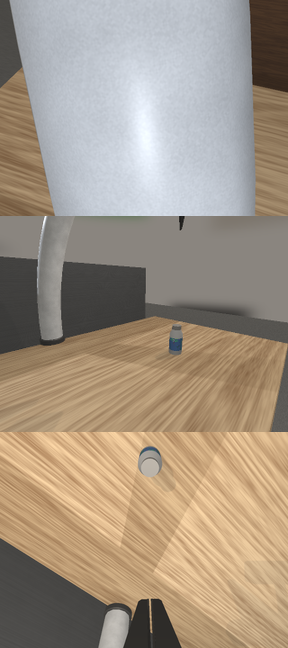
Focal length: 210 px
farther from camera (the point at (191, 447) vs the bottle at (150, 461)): point at (191, 447)
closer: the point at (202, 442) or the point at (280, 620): point at (202, 442)
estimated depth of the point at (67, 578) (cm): 61.0
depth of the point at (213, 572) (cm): 58.5
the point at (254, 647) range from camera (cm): 76.1
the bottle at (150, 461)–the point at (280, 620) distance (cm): 67.5
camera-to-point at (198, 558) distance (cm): 56.1
